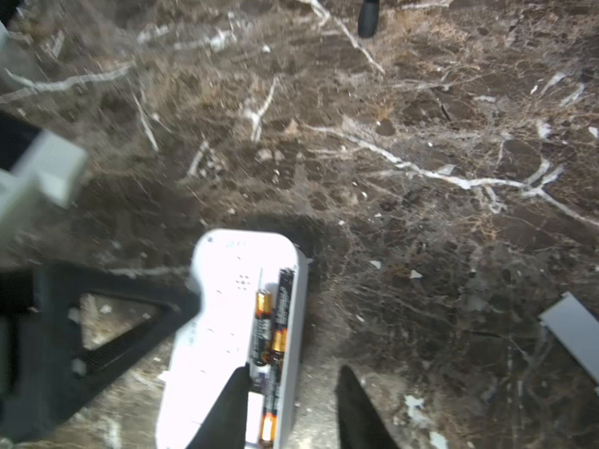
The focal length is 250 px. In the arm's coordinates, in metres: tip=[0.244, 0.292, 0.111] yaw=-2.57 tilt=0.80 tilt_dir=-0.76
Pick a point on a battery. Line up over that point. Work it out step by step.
Battery: at (262, 317)
Where the gripper would land: (323, 346)
Error right in the image ≈ -0.031 m
Error up in the image ≈ 0.019 m
Image right, in the arm's axes = (cos(yaw), sin(yaw)) = (cos(-2.57), sin(-2.57)) = (-0.841, -0.541)
Image up, in the arm's axes = (-sin(yaw), cos(yaw)) = (0.541, -0.841)
Move = error right × image right + error up × image up = -0.031 × (-0.841, -0.541) + 0.019 × (0.541, -0.841) = (0.036, 0.001) m
Target = tip + move = (0.244, 0.292) + (0.036, 0.001) = (0.280, 0.293) m
Length of the move = √(0.036² + 0.001²) = 0.036 m
Lined up before the move (within 0.02 m)? 0.036 ≥ 0.02, so no
